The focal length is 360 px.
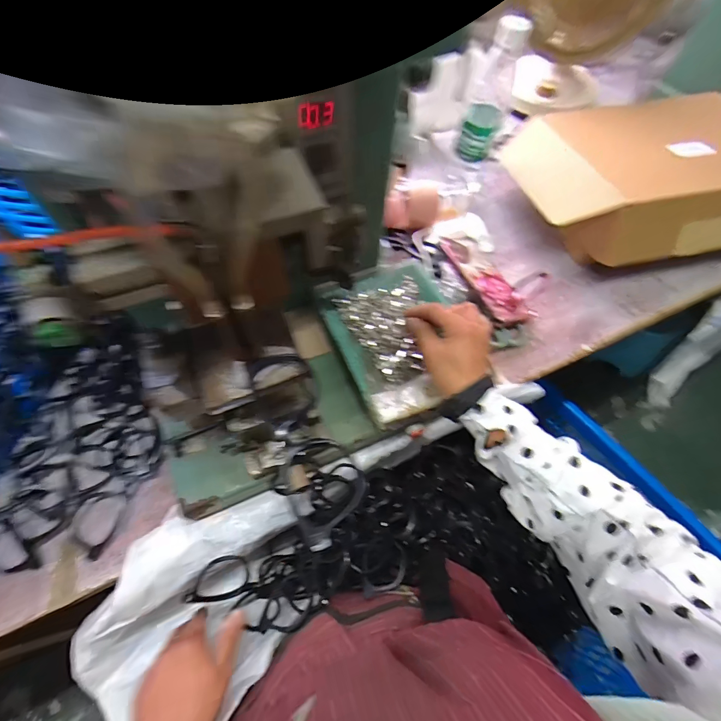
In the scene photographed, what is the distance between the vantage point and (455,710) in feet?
0.602

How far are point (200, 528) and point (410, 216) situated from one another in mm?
507

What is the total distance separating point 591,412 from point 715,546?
627 millimetres

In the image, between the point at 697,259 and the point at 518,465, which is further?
the point at 697,259

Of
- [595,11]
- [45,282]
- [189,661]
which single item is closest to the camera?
[45,282]

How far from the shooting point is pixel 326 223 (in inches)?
7.89

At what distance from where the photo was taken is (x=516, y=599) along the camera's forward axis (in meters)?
0.752

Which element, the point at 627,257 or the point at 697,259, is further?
the point at 697,259

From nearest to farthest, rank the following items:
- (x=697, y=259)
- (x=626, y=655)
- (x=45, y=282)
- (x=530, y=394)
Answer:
1. (x=45, y=282)
2. (x=626, y=655)
3. (x=530, y=394)
4. (x=697, y=259)

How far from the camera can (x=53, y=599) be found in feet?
1.142

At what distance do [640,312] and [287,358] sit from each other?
549mm

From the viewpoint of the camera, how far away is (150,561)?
352 mm

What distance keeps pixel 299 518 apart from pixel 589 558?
273 millimetres

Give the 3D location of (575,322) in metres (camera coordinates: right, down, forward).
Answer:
(0.321, -0.056, 0.546)

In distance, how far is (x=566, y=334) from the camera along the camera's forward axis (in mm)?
528

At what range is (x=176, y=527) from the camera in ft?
1.229

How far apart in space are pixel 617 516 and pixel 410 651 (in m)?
0.188

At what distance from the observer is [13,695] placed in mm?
902

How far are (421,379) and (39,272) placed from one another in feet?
1.069

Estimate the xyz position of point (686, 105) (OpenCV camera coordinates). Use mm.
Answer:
(688, -539, 783)

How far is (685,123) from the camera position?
2.609 ft

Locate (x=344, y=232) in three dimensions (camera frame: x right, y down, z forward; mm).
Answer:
(-17, -141, 399)

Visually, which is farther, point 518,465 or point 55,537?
point 55,537
